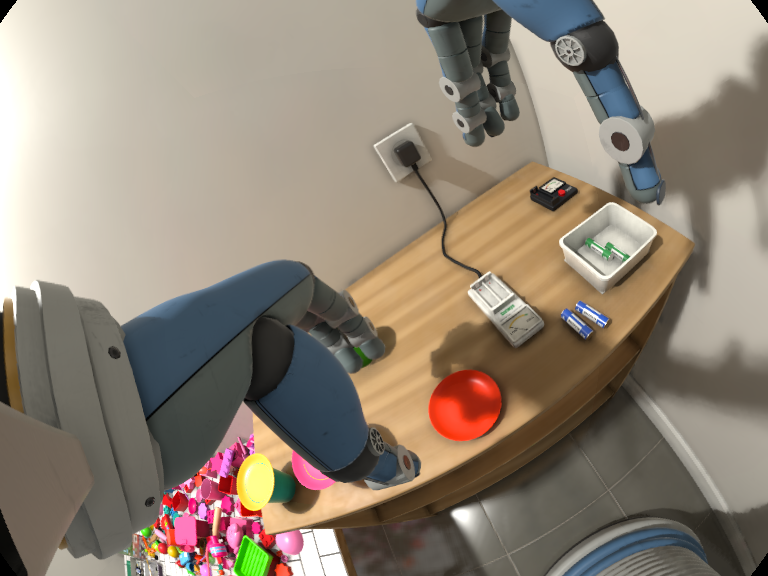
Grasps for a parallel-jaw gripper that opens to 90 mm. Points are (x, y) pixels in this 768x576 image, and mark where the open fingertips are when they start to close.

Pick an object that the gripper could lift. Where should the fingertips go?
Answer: [[569, 305], [614, 329]]

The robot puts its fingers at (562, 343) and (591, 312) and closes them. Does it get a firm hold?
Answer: No

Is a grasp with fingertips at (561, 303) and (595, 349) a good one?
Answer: Yes

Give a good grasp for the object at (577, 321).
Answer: [[561, 309], [593, 344]]

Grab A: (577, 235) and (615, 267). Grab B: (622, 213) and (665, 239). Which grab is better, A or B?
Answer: A

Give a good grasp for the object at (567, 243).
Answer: [[601, 240], [649, 267]]

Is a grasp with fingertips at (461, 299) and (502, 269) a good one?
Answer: No

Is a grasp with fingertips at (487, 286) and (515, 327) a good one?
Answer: No

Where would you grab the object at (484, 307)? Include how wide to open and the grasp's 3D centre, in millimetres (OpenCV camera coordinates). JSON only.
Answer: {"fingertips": [[483, 324], [523, 293]], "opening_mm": 73, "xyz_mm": [167, 29, 366]}

